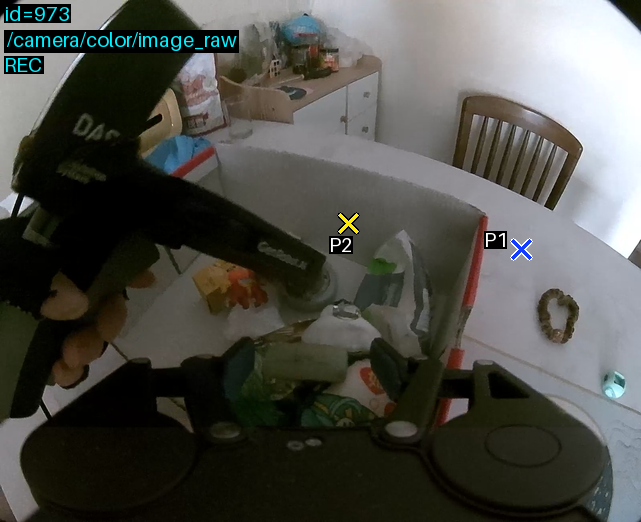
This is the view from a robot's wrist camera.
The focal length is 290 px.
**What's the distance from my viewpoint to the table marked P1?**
12.6 inches

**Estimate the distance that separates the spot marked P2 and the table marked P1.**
9.4 inches

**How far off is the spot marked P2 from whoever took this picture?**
10.9 inches

